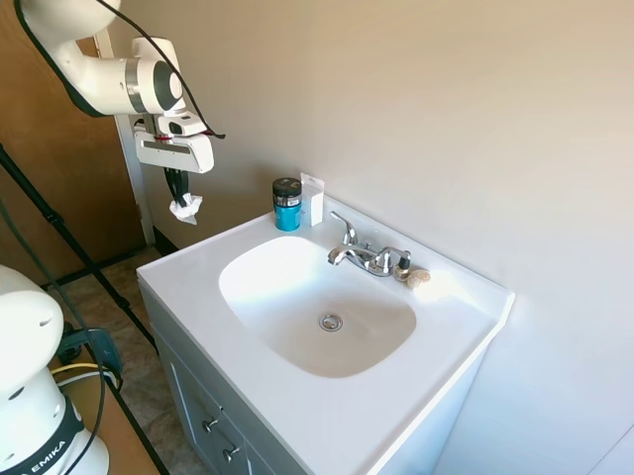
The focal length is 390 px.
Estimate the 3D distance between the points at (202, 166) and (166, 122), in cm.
10.9
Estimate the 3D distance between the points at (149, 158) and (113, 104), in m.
0.20
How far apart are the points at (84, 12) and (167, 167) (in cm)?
42.1
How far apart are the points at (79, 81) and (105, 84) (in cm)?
3.8
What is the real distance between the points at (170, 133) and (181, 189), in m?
0.14
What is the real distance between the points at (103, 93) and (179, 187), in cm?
25.5
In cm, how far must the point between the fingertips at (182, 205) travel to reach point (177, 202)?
1.5
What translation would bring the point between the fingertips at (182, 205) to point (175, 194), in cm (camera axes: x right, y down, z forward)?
-0.8, -2.3, -2.2
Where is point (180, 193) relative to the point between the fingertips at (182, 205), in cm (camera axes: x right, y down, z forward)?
0.6, -2.5, -3.1
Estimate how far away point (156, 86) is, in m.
0.67
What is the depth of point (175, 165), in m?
0.84
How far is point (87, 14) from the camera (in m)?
0.47
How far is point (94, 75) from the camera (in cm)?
65.9
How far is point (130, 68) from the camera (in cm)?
66.5
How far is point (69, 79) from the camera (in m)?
0.62
